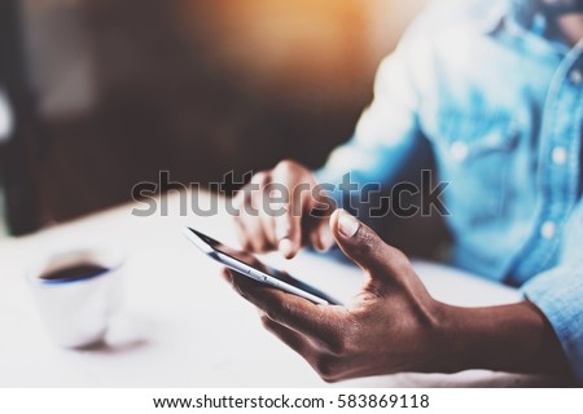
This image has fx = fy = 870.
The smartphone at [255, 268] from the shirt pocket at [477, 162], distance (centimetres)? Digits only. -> 33.9
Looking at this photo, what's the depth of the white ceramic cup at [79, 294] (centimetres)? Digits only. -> 74.7
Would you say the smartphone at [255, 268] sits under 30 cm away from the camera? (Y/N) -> N
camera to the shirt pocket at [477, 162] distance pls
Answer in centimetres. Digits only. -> 95.3
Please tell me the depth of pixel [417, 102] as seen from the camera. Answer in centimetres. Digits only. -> 98.0
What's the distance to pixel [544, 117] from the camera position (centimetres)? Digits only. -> 87.6
